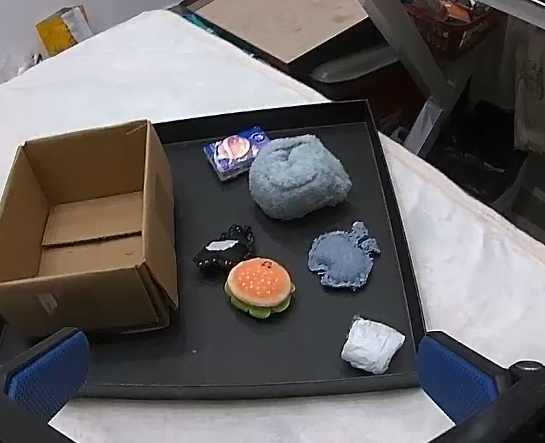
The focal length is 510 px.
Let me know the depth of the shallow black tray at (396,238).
Along the camera's viewing axis, the shallow black tray at (396,238) is 47.6 centimeters out.
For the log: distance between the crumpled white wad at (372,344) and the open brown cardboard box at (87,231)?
The distance from the crumpled white wad at (372,344) to the open brown cardboard box at (87,231) is 31.2 centimeters.
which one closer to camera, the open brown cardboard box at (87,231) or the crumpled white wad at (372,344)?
Comparing how far the open brown cardboard box at (87,231) and the crumpled white wad at (372,344) are from the camera, the nearer is the crumpled white wad.
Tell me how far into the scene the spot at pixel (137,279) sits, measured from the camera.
Seen from the camera, the spot at pixel (137,279) lies at a depth of 37.7 centimeters.
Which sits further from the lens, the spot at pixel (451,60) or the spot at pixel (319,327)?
Of the spot at pixel (319,327) and the spot at pixel (451,60), the one sitting further away is the spot at pixel (451,60).
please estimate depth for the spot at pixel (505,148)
By my estimate, the spot at pixel (505,148) is 82.7 centimeters from the camera.
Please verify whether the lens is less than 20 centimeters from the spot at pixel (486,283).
no
